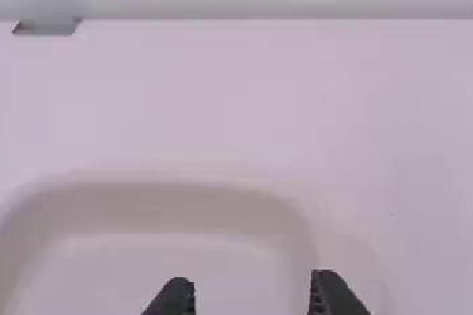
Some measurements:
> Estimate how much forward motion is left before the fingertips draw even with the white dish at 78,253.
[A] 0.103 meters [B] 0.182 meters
[B]
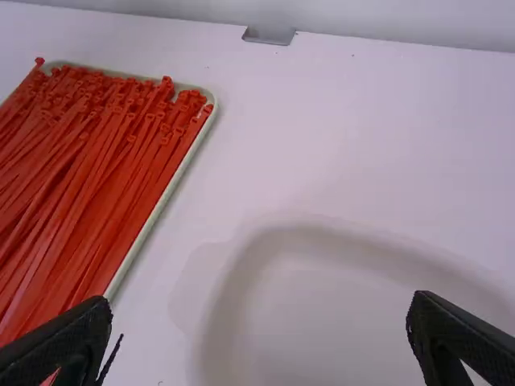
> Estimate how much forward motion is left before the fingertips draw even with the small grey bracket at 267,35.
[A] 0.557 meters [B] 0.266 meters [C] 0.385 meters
[C]
